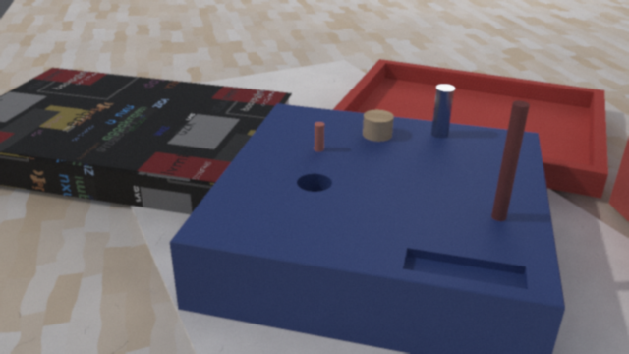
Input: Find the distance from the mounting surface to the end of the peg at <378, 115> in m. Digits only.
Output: 0.011
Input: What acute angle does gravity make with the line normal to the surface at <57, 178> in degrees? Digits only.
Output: 90
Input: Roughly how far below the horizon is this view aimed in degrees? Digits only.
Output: 30
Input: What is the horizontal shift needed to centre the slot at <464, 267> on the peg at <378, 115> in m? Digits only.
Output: 0.116
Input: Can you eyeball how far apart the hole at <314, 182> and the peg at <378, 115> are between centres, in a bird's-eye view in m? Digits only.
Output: 0.062
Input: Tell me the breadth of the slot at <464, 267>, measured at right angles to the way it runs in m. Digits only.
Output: 0.014
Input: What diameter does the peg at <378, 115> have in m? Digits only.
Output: 0.016
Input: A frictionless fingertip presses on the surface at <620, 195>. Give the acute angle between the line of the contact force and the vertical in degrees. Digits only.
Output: 90
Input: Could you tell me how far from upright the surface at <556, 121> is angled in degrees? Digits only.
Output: 90
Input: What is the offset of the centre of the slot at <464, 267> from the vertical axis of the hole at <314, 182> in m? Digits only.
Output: 0.085
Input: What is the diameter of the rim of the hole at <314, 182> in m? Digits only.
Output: 0.017
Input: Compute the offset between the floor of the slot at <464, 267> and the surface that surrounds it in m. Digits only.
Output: 0.004
